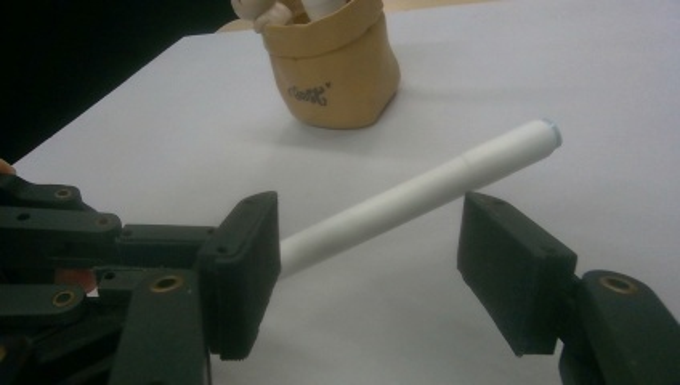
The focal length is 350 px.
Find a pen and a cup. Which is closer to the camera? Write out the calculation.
Pen: at (417, 193), depth ~ 10.9 cm
Cup: at (342, 72), depth ~ 20.6 cm
Compare the depths: 10.9 < 20.6
Answer: pen
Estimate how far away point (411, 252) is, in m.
0.161
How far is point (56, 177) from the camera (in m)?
0.353
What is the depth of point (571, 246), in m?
0.139
